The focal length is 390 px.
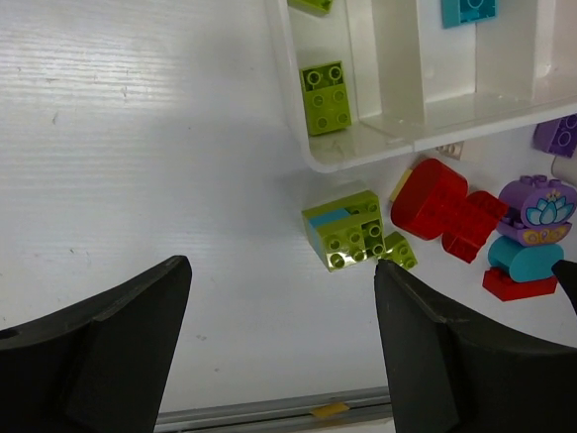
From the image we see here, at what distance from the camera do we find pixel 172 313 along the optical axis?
0.130 m

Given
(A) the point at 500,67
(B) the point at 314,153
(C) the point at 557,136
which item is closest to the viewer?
(B) the point at 314,153

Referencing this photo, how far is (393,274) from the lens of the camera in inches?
4.76

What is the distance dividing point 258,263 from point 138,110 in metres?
0.155

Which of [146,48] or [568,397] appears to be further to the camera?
[146,48]

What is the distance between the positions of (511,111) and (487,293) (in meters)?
0.227

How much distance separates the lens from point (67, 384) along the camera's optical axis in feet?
0.235

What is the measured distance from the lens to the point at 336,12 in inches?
11.22

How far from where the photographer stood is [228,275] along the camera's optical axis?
338mm

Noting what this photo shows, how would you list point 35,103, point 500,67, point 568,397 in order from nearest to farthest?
point 568,397 → point 35,103 → point 500,67

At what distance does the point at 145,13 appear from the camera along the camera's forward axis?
26.2 centimetres

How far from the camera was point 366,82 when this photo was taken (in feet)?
1.003

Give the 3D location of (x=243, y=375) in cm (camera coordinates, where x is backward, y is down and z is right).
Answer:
(-37.7, 15.5, -4.4)

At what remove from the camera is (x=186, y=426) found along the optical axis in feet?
1.257

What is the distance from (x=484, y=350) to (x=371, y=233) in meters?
0.233

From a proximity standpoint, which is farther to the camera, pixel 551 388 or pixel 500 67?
pixel 500 67

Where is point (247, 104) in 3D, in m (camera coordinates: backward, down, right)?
(-0.295, -0.084, -0.031)

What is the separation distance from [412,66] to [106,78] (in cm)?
20.8

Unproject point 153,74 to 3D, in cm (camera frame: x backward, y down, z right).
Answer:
(-27.5, -10.0, -9.5)

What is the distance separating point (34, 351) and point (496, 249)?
1.344 feet

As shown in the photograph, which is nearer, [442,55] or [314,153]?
[314,153]

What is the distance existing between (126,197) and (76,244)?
5.4 centimetres

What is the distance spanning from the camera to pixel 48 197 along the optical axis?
28.5cm
